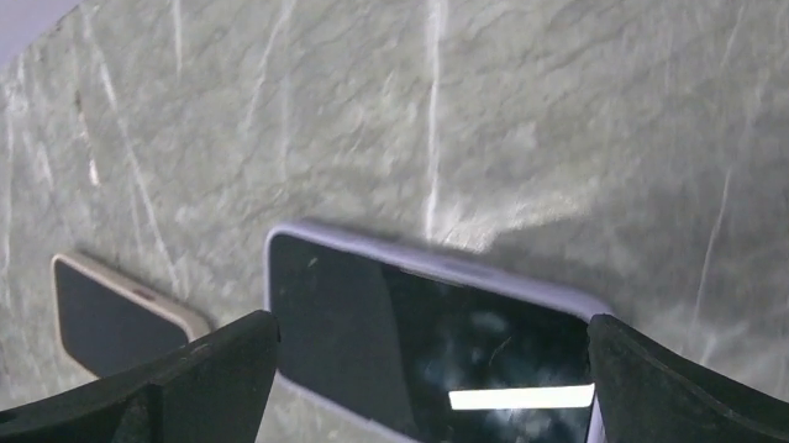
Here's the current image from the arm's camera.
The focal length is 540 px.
Query: How far are the tips of the gripper jaws from the lilac phone case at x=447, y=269? Tell me briefly.
Result: About 1.6 inches from the lilac phone case.
